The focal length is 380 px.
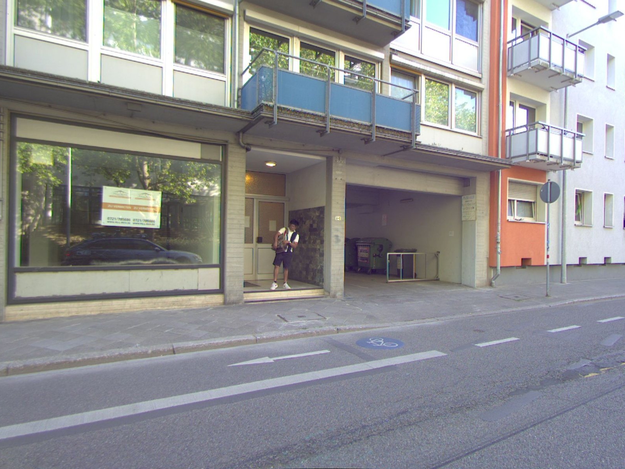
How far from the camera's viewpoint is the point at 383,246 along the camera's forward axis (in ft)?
50.1

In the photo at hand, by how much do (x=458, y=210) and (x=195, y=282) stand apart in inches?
344

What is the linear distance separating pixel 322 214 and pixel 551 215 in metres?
9.34

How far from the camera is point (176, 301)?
7.86 metres

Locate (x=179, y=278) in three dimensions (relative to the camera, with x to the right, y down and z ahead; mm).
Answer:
(-2693, 866, 7944)

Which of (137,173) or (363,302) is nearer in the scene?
(363,302)

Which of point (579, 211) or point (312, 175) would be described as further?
point (579, 211)

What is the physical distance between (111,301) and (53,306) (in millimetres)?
878

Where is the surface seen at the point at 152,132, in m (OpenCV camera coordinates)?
(-3.09, -1.90, 7.64)

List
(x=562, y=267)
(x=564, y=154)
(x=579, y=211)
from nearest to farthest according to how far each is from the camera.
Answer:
(x=564, y=154) → (x=562, y=267) → (x=579, y=211)

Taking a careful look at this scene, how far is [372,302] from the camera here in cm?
872

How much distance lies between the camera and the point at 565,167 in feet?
45.9

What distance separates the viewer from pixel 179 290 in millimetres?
7882

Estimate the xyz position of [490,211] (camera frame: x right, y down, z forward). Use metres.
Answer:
(5.70, -0.70, 12.05)

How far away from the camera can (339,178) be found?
9558mm

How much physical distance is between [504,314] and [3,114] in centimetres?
995

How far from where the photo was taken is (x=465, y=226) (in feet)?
39.9

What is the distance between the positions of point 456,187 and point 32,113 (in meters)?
11.0

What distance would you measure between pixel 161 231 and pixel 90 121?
10.9 metres

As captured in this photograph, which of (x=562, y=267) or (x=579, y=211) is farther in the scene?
(x=579, y=211)

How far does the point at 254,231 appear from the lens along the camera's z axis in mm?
11116

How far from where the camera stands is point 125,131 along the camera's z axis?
7.46 meters

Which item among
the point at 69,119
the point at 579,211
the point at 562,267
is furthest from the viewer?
the point at 579,211
